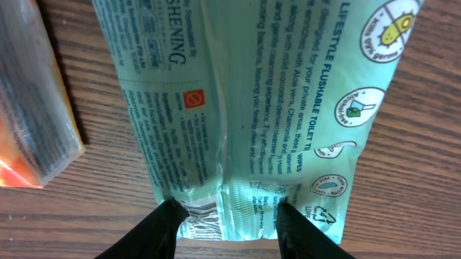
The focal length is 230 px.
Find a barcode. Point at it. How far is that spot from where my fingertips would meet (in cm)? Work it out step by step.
Where the fingertips would meet: pixel (228, 214), depth: about 9.5 cm
Barcode: pixel (204, 219), depth: about 10.1 cm
Forward = object depth - fingertip depth = 10.1 - 9.5 = 0.6 cm
Right of the fingertips: about -1.0 cm
Down from the fingertips: about 0.5 cm
Straight-line distance = sqrt(forward^2 + right^2 + down^2) = sqrt(0.6^2 + (-1.0)^2 + 0.5^2) = 1.3 cm
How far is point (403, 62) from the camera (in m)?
0.080
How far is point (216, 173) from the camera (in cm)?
8.7
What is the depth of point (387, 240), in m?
0.123
